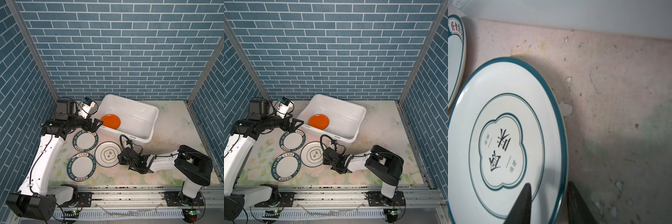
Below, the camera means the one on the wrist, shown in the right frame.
how far to the white motif plate near (504, 141) from the fingertips
About 0.065 metres.
